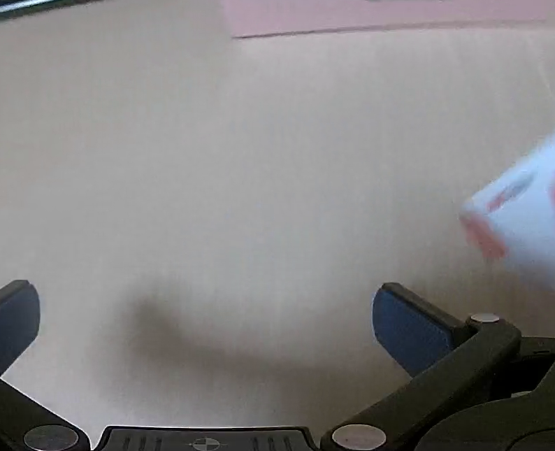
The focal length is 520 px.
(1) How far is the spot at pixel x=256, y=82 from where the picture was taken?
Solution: 26.0 cm
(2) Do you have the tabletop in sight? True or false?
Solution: true
